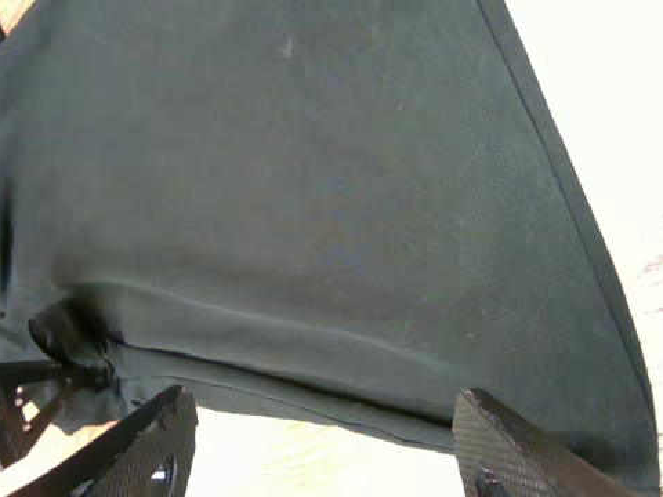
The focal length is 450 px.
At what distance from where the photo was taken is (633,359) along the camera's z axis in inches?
8.05

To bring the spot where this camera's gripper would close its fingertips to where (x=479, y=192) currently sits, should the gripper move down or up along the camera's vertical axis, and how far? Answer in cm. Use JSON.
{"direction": "up", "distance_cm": 6.2}

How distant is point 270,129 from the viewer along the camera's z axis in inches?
10.95

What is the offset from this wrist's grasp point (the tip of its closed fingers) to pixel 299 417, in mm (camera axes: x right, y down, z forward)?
(-21, 85, 222)

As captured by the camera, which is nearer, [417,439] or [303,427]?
[417,439]

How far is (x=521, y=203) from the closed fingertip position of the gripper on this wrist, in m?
0.161

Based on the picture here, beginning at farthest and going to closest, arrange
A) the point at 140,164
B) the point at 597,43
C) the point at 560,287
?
1. the point at 140,164
2. the point at 560,287
3. the point at 597,43

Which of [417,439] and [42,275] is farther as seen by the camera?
[42,275]

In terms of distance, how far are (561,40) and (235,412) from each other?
1.055ft

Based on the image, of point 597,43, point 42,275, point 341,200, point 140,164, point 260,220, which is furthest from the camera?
point 42,275

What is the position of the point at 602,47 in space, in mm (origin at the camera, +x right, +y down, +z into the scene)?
(113, -84, 186)

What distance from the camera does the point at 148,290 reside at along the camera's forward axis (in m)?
0.375

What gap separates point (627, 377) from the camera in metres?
0.207

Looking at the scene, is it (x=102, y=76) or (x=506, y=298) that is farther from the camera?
(x=102, y=76)

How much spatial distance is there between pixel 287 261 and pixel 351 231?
53 millimetres

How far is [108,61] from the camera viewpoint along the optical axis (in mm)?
342

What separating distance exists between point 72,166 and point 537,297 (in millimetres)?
389

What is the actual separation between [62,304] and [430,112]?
397 mm

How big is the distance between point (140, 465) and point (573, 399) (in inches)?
8.52

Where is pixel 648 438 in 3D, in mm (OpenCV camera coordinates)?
(147, 88, 208)

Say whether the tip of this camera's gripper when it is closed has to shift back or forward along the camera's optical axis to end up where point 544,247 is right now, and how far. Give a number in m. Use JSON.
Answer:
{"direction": "forward", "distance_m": 0.119}

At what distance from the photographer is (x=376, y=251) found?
0.849ft

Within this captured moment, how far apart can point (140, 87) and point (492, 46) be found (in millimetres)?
251

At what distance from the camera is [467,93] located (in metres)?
0.216

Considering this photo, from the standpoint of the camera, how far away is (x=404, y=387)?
0.880 ft

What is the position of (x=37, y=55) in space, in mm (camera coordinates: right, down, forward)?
(-258, -169, 384)

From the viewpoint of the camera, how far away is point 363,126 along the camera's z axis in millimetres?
246
